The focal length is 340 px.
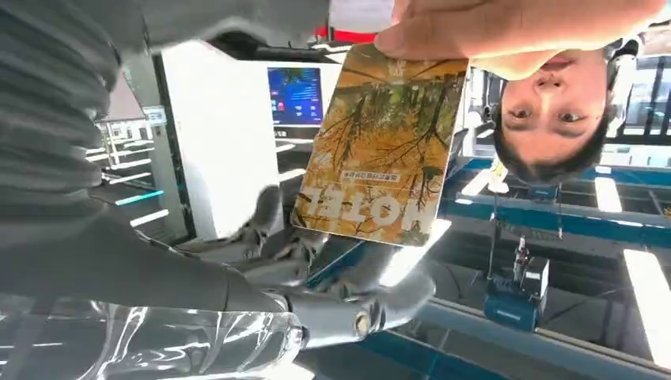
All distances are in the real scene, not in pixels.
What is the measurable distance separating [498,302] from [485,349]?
43.0 cm

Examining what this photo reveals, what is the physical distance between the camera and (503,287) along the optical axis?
6.038 feet

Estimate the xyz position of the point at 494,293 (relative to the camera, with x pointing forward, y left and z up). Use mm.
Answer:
(1863, -867, -551)

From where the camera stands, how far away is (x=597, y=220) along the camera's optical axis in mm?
3064

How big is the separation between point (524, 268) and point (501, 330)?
1.489 feet

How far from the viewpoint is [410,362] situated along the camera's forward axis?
202.3 centimetres

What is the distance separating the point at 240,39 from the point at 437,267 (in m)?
2.605

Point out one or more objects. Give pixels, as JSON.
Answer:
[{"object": "card", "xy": [384, 142]}]

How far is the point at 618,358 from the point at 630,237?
178.1 centimetres

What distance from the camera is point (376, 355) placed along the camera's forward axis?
216.9 cm

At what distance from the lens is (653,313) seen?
1961 millimetres

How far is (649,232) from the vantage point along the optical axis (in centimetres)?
289.0

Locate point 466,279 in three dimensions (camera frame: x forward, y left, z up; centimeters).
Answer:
(292.4, -111.4, -74.8)

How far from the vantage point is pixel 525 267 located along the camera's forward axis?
69.94 inches

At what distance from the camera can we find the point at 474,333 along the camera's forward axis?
81.40 inches
